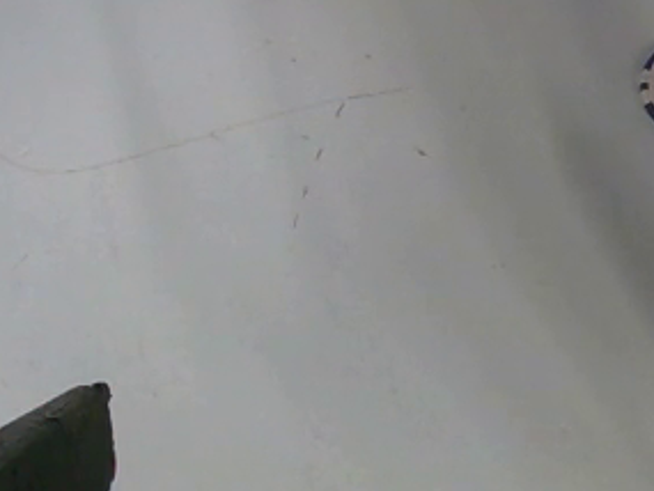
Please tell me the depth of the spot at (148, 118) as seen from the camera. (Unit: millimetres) About 371 mm from the camera.
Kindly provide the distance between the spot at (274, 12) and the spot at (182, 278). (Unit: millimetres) About 108 mm, straight-line.
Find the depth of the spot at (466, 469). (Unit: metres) Close to 0.351 m.
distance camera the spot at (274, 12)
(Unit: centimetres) That's 38.3 cm.
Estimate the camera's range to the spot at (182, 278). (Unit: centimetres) Depth: 35.9 cm.
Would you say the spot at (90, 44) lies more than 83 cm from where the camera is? no
